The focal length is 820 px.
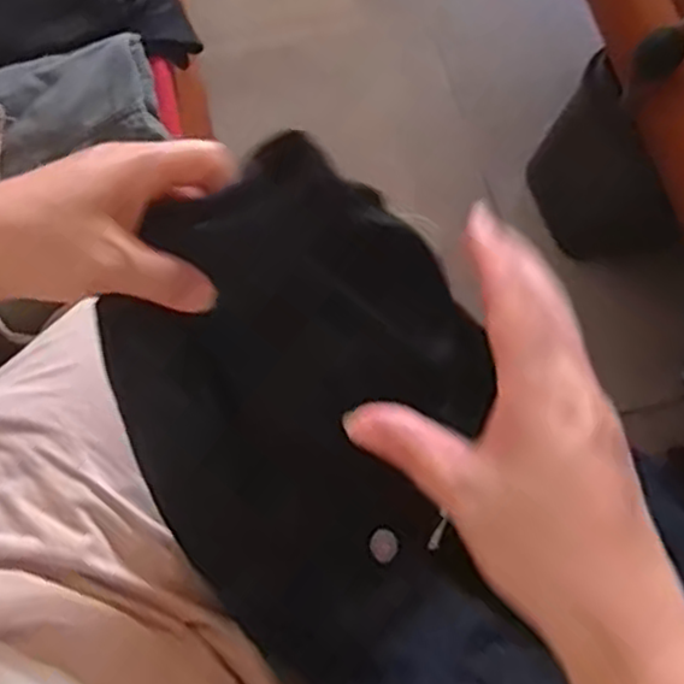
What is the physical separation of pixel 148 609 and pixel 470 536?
0.185 meters

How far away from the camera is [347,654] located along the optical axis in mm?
459

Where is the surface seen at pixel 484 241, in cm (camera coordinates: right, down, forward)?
(5.6, -4.3, 34.0)

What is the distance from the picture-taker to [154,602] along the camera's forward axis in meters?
0.429

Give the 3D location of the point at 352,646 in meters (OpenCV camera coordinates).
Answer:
(0.001, 0.148, 0.462)

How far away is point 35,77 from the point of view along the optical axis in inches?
22.43

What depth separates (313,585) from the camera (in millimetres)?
470

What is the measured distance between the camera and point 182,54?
2.129ft

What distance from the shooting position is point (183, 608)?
43.5cm

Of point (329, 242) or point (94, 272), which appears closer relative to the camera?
point (94, 272)

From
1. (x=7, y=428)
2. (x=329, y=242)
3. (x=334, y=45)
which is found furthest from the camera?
(x=334, y=45)

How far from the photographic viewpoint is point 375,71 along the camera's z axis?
1.240 m

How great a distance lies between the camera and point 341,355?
418 mm

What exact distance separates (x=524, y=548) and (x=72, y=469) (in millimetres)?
234

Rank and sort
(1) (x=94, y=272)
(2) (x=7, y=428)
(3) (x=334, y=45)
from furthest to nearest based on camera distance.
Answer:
(3) (x=334, y=45) → (2) (x=7, y=428) → (1) (x=94, y=272)

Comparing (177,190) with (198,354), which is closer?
(177,190)

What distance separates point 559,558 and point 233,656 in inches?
8.01

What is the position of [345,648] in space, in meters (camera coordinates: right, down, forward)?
(-0.003, 0.148, 0.460)

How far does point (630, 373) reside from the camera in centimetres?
118.8

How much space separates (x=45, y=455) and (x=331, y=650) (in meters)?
0.175

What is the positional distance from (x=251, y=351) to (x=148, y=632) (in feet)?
0.472

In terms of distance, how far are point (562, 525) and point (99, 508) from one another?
23.4 centimetres

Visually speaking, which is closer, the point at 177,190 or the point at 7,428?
the point at 177,190
